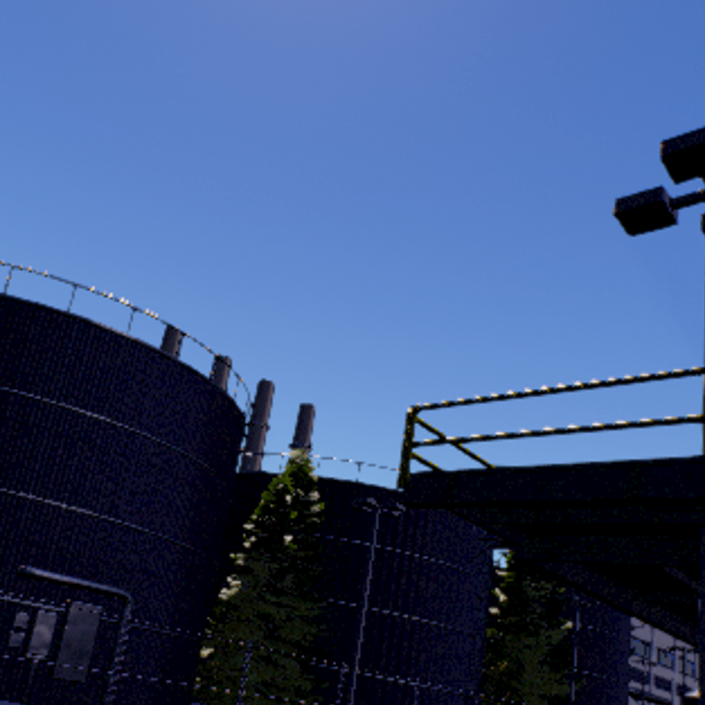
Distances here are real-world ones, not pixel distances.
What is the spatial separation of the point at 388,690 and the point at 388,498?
936 centimetres

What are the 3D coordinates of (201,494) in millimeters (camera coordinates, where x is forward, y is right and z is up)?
(25802, -5669, -5337)

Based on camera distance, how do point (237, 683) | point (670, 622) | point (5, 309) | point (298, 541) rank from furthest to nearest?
point (298, 541), point (237, 683), point (5, 309), point (670, 622)

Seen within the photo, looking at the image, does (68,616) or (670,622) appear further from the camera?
(68,616)

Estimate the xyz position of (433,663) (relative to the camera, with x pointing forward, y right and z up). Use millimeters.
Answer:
(35139, 3935, -15606)

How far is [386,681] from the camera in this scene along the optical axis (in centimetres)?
3349

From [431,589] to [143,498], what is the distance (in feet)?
61.3

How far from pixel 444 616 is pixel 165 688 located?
17.4 m

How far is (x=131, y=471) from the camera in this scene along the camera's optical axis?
22.8 metres

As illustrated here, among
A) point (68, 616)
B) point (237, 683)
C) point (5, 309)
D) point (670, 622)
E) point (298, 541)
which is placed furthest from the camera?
point (298, 541)

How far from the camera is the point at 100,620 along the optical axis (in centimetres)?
2056

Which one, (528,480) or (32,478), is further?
(32,478)

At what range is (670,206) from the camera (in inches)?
452

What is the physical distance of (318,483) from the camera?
36.9 metres

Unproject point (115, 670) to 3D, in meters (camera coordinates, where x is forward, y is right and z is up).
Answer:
(19.13, -6.87, -9.26)

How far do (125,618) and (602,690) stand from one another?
138 feet

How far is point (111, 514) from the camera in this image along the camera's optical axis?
21.9m

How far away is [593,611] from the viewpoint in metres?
52.2

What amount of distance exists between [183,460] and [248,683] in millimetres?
9473

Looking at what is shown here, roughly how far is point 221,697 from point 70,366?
1386cm

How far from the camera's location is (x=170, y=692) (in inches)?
920

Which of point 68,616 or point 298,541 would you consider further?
point 298,541

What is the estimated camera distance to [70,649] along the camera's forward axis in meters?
19.7
